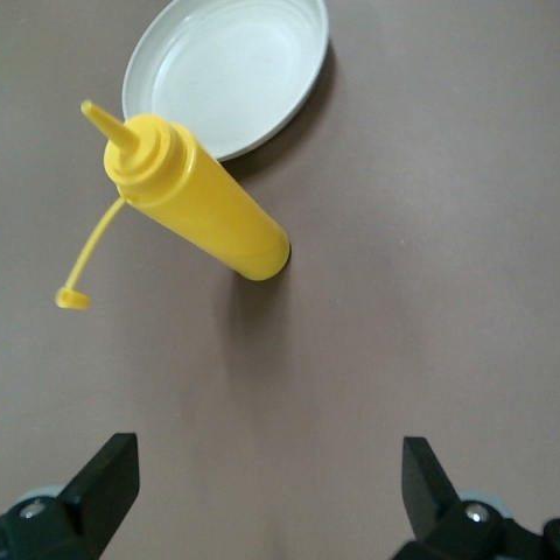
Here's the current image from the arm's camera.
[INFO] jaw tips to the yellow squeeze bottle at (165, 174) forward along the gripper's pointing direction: 5.9 centimetres.
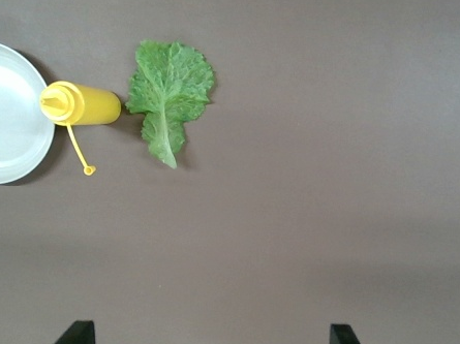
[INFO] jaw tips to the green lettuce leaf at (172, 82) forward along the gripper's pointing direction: 40.5 centimetres.
